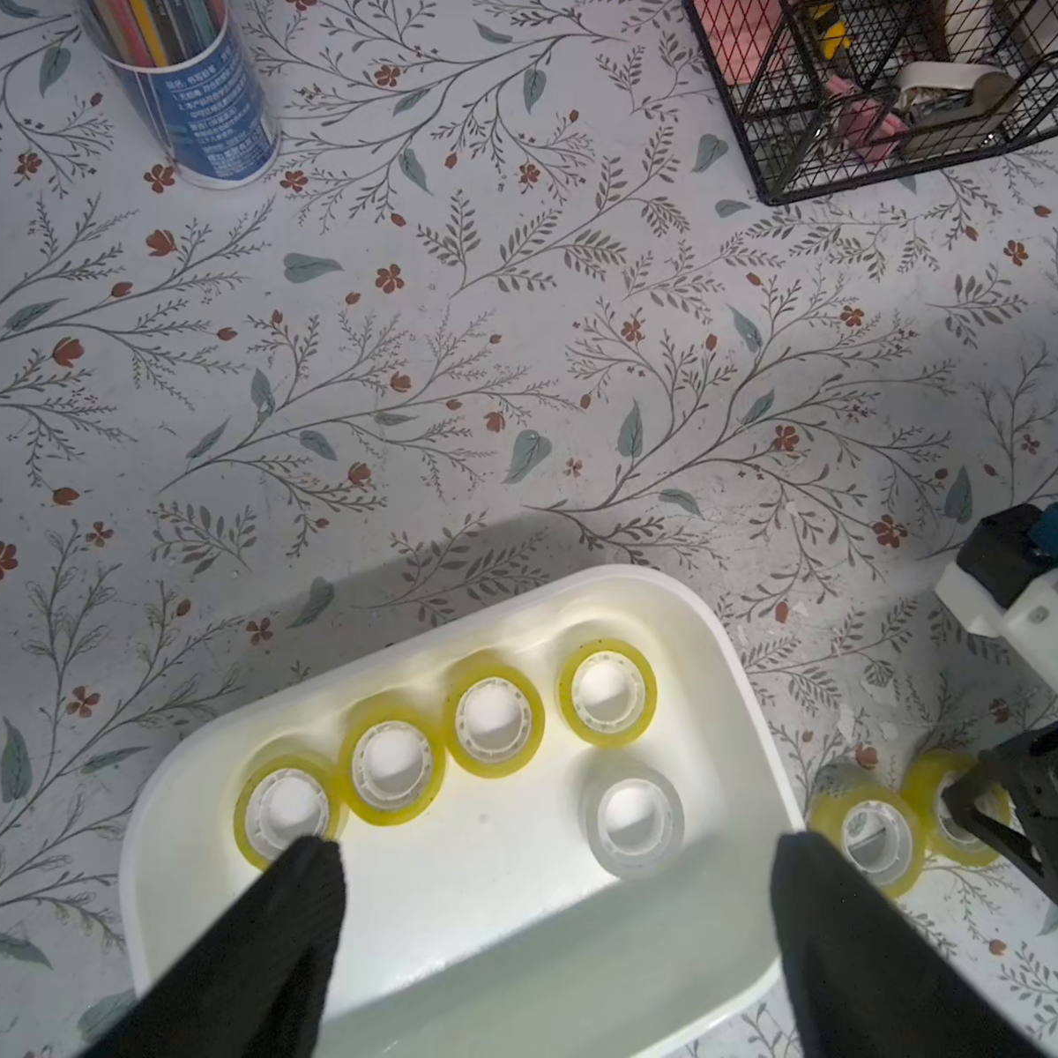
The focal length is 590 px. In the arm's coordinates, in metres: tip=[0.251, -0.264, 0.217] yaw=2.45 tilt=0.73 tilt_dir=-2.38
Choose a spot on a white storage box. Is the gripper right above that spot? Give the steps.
White storage box: pixel (134, 871)
Where the gripper would land: (510, 753)
Error right in the picture ≈ -0.137 m
Error up in the picture ≈ -0.033 m
Picture right, in the arm's axes = (cos(yaw), sin(yaw)) = (cos(2.45), sin(2.45)) = (-0.770, 0.638)
Picture up, in the arm's axes = (-sin(yaw), cos(yaw)) = (-0.638, -0.770)
Move = error right × picture right + error up × picture up = -0.137 × (-0.770, 0.638) + (-0.033) × (-0.638, -0.770) = (0.127, -0.062) m
Goal = tip + move = (0.251, -0.264) + (0.127, -0.062) = (0.378, -0.326) m
Distance to move = √(0.127² + (-0.062)²) = 0.141 m
Lined up (within 0.02 m)? 0.141 ≥ 0.02, so no
